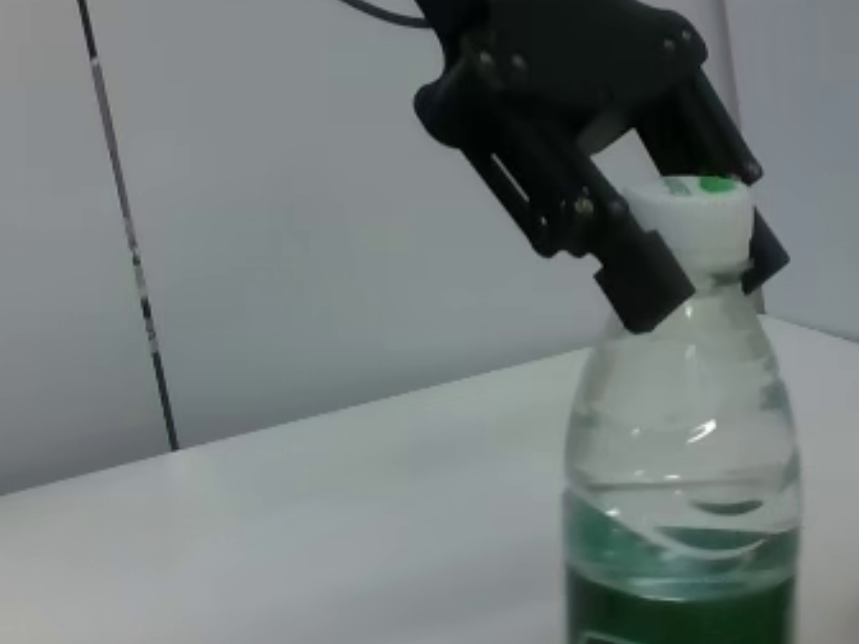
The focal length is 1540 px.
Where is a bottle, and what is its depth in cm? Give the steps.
Location: (683, 456)
Endpoints: (566, 537), (798, 537)
Apparent size = 798 - 566 = 232 px
Physical size ≈ 5.8 cm
Distance = focal length * physical size / apparent size = 1540 * 5.8 / 232 = 38.5 cm
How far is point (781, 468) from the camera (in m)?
0.383
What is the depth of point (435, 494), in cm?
72.0
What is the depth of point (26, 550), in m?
0.728
